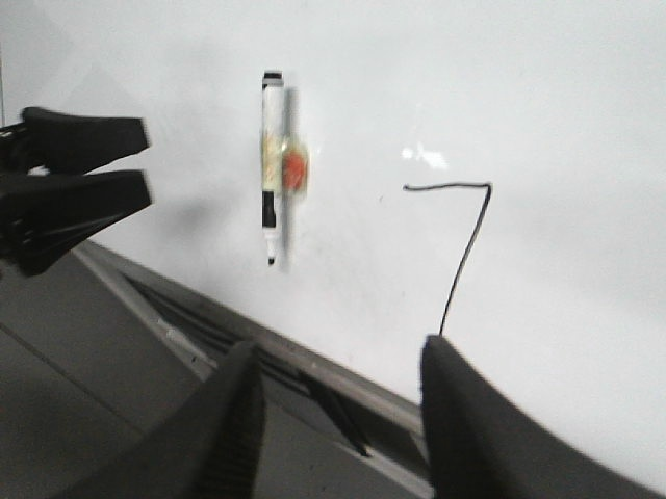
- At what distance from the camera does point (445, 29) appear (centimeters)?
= 29.8
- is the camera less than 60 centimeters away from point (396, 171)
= yes
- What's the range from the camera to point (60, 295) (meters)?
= 1.093
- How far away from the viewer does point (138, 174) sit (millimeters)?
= 299
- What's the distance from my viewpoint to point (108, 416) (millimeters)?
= 1267
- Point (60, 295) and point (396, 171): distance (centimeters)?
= 100.0
